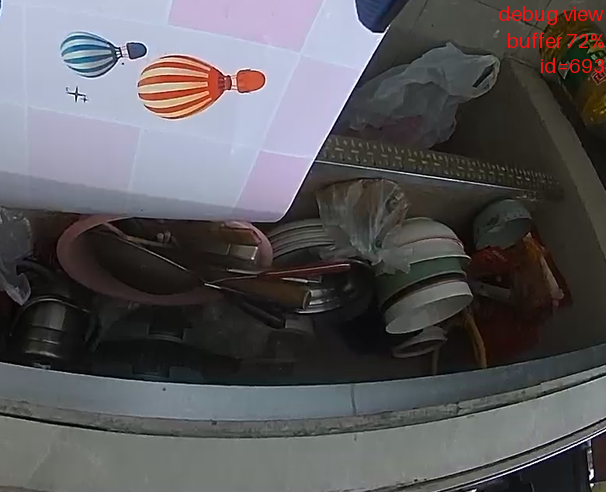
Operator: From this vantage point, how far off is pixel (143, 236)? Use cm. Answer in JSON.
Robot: {"answer_cm": 55.5}
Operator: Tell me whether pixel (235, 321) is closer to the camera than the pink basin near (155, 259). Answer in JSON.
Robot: {"answer": false}
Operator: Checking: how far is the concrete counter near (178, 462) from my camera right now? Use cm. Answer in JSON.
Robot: {"answer_cm": 31.0}
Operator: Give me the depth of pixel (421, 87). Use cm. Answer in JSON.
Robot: {"answer_cm": 95.7}
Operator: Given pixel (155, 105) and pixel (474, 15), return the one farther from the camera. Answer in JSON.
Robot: {"answer": "pixel (474, 15)"}
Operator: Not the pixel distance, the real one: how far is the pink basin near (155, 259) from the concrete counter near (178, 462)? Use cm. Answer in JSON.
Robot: {"answer_cm": 32.7}
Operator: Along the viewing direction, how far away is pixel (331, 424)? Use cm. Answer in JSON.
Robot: {"answer_cm": 36.8}
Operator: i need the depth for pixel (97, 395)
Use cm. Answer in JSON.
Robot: {"answer_cm": 34.6}
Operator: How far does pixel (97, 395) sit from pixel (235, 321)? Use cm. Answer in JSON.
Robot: {"answer_cm": 41.8}
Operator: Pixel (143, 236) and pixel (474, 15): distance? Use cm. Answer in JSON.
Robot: {"answer_cm": 78.3}
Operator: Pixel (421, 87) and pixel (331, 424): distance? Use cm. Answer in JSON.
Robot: {"answer_cm": 78.6}
